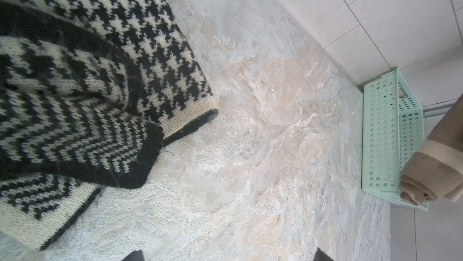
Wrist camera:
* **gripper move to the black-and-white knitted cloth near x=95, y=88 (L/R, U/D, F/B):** left 10 cm; up 7 cm; forward 8 cm
